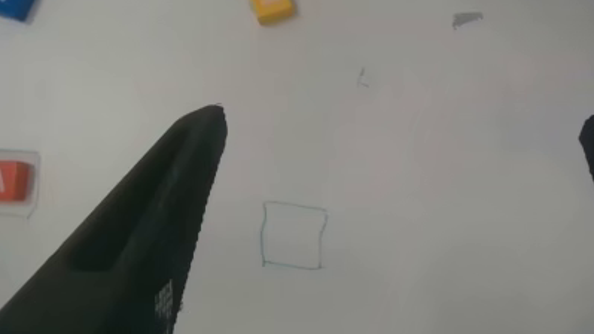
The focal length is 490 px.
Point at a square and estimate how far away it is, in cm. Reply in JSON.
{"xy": [295, 222], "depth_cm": 38.1}
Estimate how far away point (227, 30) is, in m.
0.399
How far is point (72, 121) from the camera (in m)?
0.378
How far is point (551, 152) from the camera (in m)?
0.406
